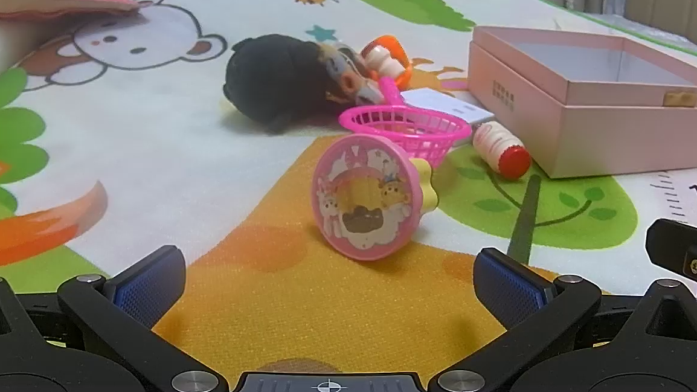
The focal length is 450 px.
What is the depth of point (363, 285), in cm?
18.2
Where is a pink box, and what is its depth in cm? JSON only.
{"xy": [592, 104], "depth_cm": 26.1}
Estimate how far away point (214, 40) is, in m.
0.538
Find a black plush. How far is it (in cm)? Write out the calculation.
Pixel: (277, 79)
Edge pixels: (226, 97), (324, 65)
Size in pixels = √((324 - 226)² + (97 - 65)²) = 103 px
True size ≈ 7.6 cm
Depth = focal length · true size / size in pixels = 450 · 7.6 / 103 = 33.2 cm
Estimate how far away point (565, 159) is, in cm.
26.9
